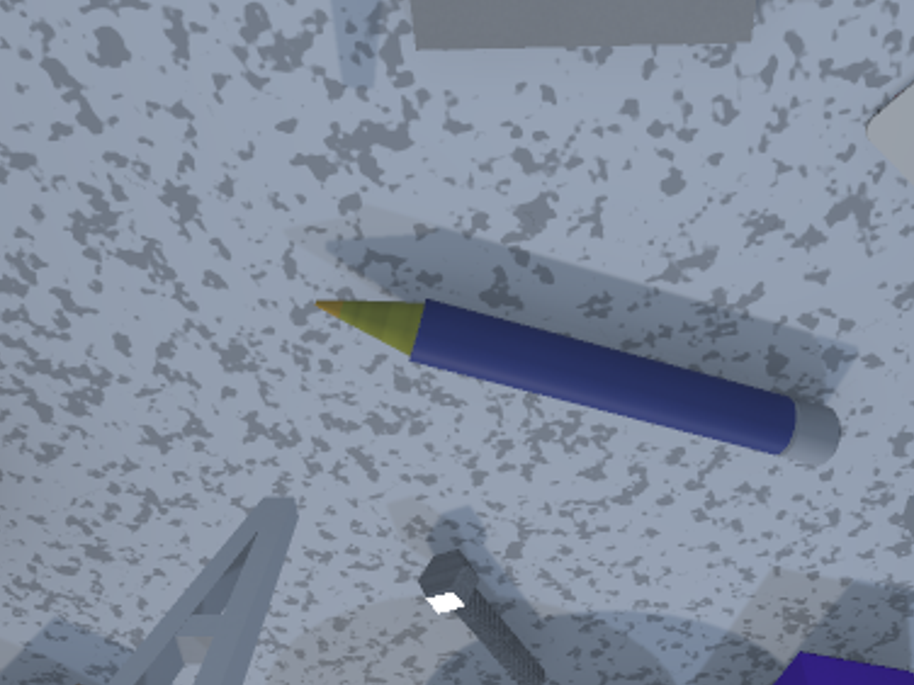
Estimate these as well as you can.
Prompt: The marker @ (596, 377) is how far from the camera, in centimeters?
Response: About 15.2 centimeters

Prompt: How far must I translate sideways so my jaws align with pixel (698, 120), in centimeters?
Response: 1.7 centimeters to the right

Prompt: Which way must you shift to be aligned with the bolt @ (458, 591): left or right?
Response: Left

Prompt: In the wrist camera image, what side-to-side and up-down translation aligns the tool tip with pixel (798, 581), in centimeters?
Response: 5.7 centimeters to the right; 7.2 centimeters down

Prompt: What's the approach distance from the fingertips to the bolt @ (458, 591), in centimeters?
Response: About 3.4 centimeters

Prompt: Relative to the gripper, how far over to the left or right is pixel (300, 402), in centimeters?
Response: 6.2 centimeters to the left

Prompt: how far do I still have to push forward to be even with pixel (300, 402)
Measure in centimeters.
Response: About 4.2 centimeters

